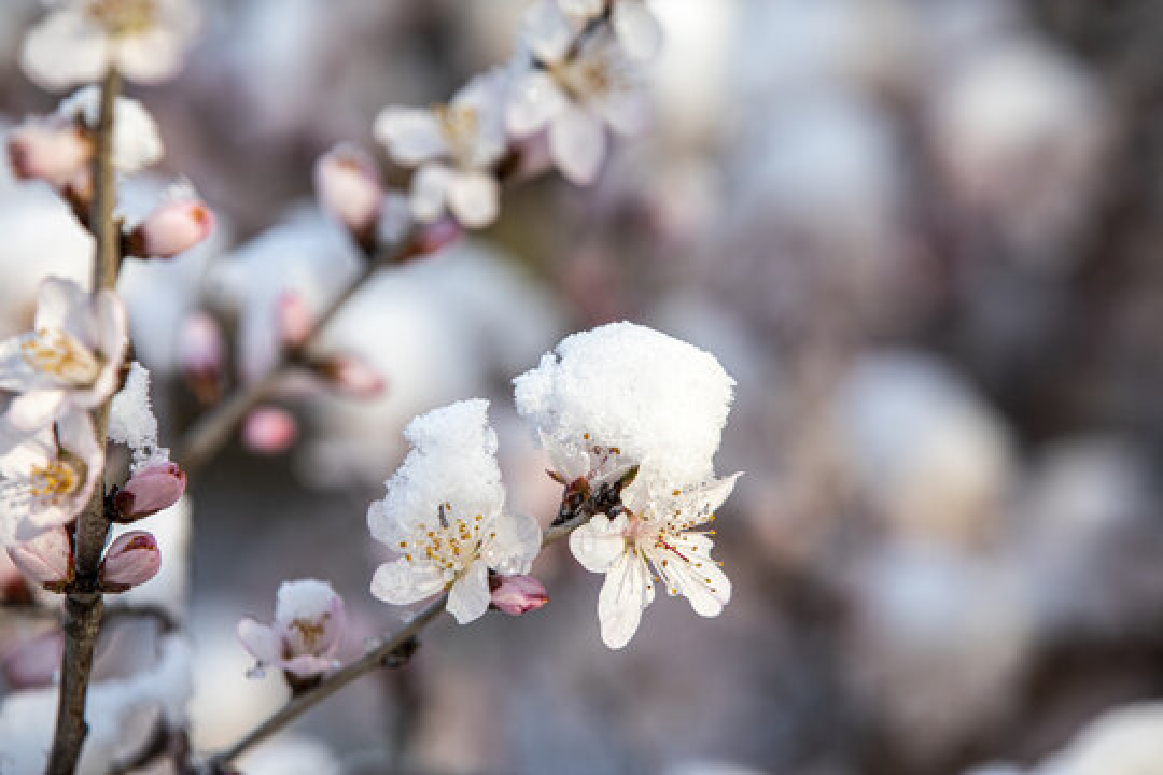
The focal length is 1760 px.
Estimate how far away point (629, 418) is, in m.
0.177
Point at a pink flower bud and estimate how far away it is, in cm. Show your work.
Position in the image: (201, 356)
Edge pixels: (197, 313), (207, 401)
Apparent size = √((207 - 197)² + (401 - 313)²) = 89 px
Physical size ≈ 1.3 cm
Depth = focal length · physical size / apparent size = 1760 · 1.3 / 89 = 25.7 cm
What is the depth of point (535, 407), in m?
0.179
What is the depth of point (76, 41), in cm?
18.7
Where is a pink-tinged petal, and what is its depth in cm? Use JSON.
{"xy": [623, 599], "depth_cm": 17.9}
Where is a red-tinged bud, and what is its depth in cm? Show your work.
Position in the image: (349, 188)
Edge pixels: (334, 147), (367, 235)
Apparent size = √((367 - 334)² + (235 - 147)²) = 94 px
Physical size ≈ 1.3 cm
Depth = focal length · physical size / apparent size = 1760 · 1.3 / 94 = 24.3 cm
